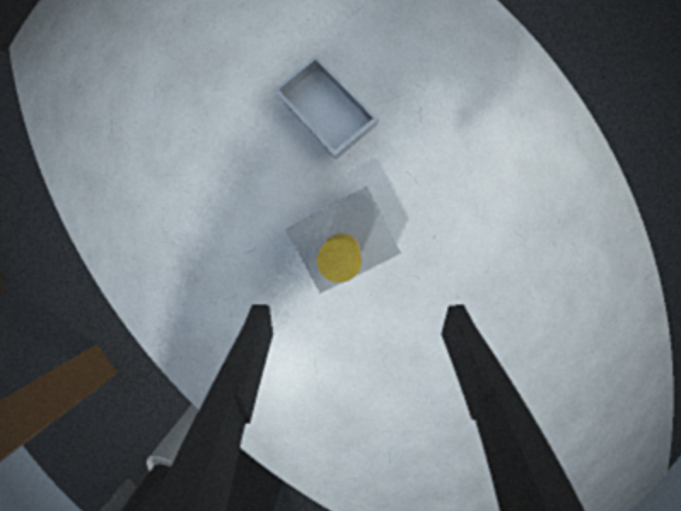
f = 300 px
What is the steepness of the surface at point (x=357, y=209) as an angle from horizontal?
around 0°
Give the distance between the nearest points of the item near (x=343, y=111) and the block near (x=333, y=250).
around 0.03 metres
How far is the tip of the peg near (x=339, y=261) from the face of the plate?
around 0.04 metres
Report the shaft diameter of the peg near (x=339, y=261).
around 0.03 metres
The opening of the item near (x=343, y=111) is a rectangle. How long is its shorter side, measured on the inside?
around 0.04 metres
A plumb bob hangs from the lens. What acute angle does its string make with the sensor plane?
around 80°
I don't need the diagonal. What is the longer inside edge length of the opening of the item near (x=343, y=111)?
around 0.07 metres
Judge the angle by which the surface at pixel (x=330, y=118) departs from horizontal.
around 0°
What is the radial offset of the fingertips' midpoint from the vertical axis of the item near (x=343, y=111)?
around 0.12 metres
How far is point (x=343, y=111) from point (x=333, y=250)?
around 0.12 metres
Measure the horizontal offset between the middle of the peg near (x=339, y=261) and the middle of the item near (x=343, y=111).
around 0.11 metres
